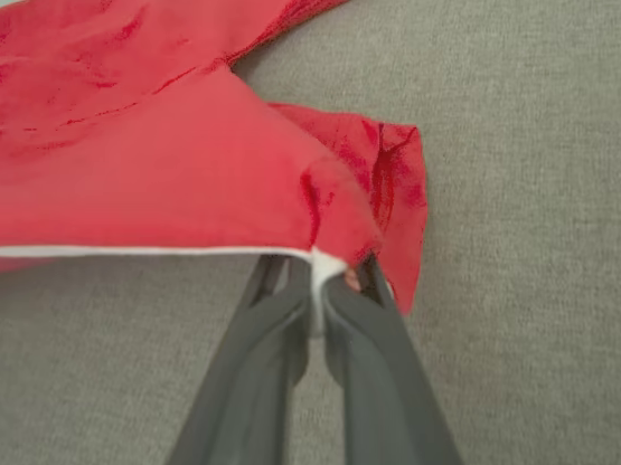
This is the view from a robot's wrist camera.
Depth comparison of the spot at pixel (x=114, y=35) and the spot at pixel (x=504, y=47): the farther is the spot at pixel (x=114, y=35).
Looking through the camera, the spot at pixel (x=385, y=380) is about 0.070 metres away.
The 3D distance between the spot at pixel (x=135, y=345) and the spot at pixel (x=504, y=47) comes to 0.188 metres.
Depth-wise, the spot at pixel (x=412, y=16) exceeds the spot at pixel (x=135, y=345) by 0.036 metres.
